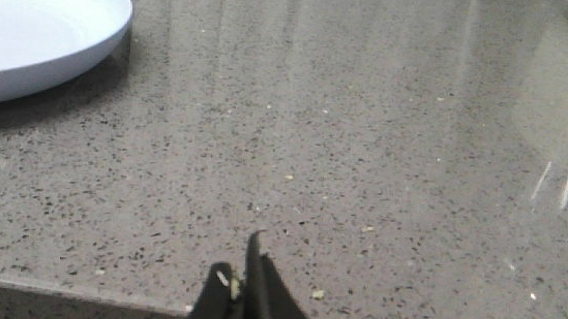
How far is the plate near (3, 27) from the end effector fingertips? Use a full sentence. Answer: The plate near (3, 27) sits 30.8 cm from the gripper's fingertips.
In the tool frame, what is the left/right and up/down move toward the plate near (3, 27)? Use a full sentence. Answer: The alignment correction needed for the plate near (3, 27) in the gripper's frame is 16.2 cm left and 3.3 cm up.
